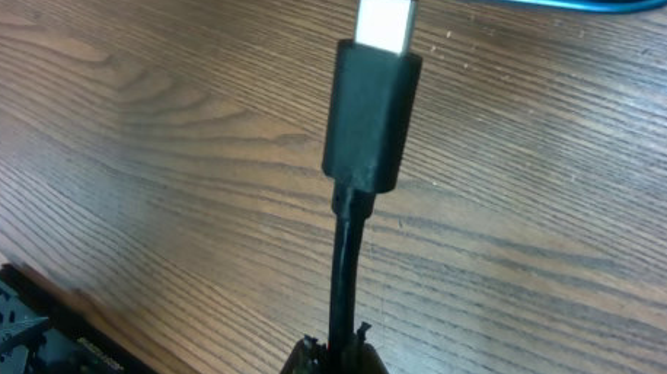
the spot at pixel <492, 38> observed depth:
24.4cm.
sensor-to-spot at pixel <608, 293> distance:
22.3cm.
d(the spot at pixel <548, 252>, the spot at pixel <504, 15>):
12.4cm.
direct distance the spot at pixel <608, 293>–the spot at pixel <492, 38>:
14.0cm.
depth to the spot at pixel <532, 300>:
23.8cm.
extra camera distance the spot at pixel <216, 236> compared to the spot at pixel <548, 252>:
8.8cm.
